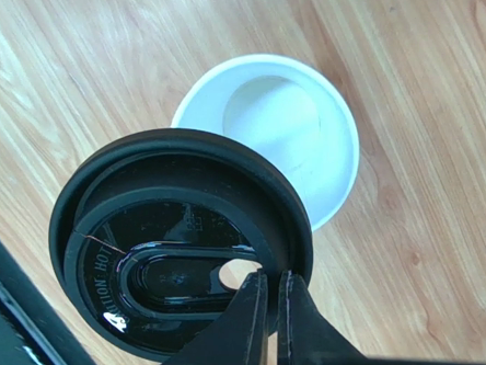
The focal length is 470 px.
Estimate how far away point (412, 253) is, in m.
0.33
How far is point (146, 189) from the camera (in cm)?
13.4
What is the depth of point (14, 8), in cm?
28.8
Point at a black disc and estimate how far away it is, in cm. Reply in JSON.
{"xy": [177, 205], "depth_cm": 13.9}
